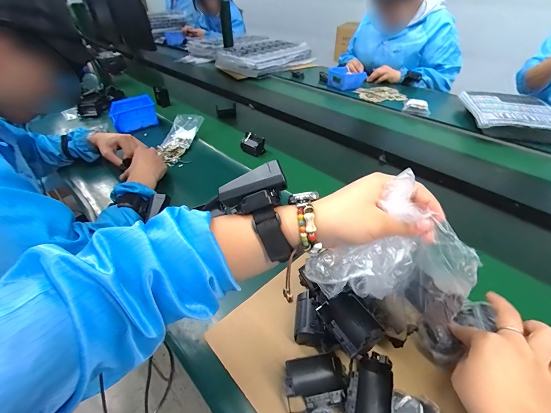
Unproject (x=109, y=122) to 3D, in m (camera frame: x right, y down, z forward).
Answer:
(-0.542, -0.274, 0.902)

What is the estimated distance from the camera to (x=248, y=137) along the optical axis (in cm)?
78.7

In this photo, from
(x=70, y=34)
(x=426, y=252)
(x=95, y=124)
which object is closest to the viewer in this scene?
(x=426, y=252)

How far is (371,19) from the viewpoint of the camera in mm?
1340

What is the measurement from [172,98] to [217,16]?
45.21 inches

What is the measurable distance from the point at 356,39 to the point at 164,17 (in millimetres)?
1438

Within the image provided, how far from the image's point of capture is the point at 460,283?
268 mm

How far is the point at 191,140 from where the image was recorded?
2.647ft

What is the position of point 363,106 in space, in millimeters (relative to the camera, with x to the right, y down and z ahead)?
(354, -407, 1120)

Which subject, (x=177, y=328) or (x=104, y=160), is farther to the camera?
(x=104, y=160)

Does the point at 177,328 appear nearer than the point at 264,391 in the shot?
No

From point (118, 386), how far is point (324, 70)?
159.5 cm

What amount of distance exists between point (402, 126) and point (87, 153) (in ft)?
3.330

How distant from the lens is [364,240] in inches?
10.47

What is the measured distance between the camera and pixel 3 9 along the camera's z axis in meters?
0.386

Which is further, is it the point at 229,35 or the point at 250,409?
the point at 229,35

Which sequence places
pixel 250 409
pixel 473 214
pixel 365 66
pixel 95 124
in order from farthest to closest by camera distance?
pixel 365 66
pixel 95 124
pixel 473 214
pixel 250 409

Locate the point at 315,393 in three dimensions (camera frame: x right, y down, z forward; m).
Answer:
(0.047, 0.223, 0.331)

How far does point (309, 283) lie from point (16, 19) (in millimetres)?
578

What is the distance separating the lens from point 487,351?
26.8 cm

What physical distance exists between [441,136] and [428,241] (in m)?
0.845

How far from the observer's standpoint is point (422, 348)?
14.31 inches

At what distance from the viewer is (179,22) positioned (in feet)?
6.943
